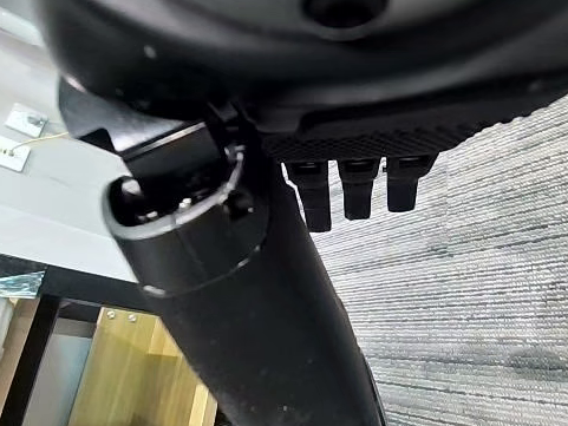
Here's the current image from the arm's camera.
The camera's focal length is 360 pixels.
Camera-to-point at (x=360, y=276) range in millimeters?
=> 352
distance camera the point at (x=516, y=281)
Answer in millimeters.
=> 230
dist the point at (x=360, y=276) to the point at (x=282, y=178) in millimeters?
=> 301
which is nearer, the point at (x=229, y=369) or the point at (x=5, y=87)
=> point at (x=229, y=369)
